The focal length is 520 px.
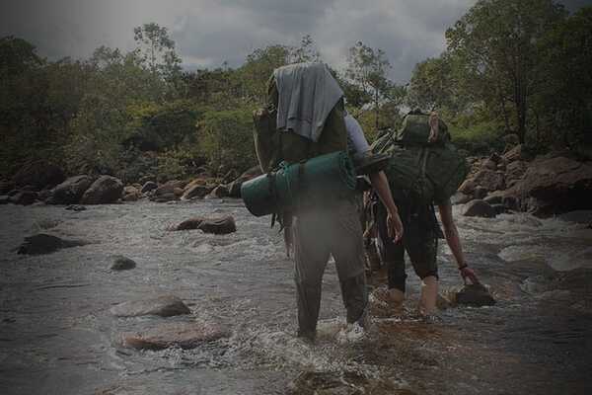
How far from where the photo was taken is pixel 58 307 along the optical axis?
5465 millimetres

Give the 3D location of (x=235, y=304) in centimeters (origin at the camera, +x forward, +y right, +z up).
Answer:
(557, -65, -114)

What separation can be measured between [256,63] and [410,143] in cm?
3120

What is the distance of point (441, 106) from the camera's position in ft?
148

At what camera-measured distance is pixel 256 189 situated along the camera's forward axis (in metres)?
3.51

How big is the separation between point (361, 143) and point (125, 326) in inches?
107

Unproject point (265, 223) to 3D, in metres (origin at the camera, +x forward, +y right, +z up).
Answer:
(13.52, -0.78, -0.68)

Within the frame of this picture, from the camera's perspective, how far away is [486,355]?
3.83 m

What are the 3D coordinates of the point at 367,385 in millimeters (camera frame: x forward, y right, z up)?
(3221, 442, -1160)

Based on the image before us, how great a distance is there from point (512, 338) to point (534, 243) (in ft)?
19.2

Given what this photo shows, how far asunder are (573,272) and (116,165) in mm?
29918

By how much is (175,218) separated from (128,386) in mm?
12448

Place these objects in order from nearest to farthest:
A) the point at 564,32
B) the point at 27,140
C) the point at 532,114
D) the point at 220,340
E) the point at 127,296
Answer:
1. the point at 220,340
2. the point at 127,296
3. the point at 564,32
4. the point at 532,114
5. the point at 27,140

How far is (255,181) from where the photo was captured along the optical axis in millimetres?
3543

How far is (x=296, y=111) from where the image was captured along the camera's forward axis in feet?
11.3

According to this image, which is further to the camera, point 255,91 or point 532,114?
point 255,91

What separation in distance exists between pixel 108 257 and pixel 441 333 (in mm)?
6140

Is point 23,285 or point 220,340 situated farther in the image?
point 23,285

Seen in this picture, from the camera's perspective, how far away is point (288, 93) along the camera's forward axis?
350 centimetres

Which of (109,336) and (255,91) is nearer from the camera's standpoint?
(109,336)

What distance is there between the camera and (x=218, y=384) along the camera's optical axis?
10.9 feet

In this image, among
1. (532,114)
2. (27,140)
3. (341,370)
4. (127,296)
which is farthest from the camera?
(27,140)

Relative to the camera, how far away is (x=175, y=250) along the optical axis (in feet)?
31.6
